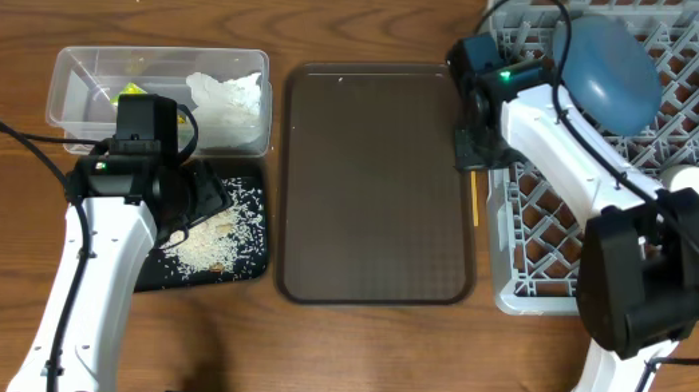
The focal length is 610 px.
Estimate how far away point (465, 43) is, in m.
0.706
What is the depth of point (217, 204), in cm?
71.3
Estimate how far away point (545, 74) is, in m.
0.624
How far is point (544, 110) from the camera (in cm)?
58.5
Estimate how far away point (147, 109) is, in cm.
60.1
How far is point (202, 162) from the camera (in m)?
0.719
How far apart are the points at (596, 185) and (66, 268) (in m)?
0.433
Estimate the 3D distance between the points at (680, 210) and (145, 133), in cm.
47.8
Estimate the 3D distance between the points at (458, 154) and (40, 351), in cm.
54.9
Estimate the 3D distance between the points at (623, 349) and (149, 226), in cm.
41.1
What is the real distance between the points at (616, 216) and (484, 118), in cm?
20.3
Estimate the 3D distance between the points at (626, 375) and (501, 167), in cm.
33.2
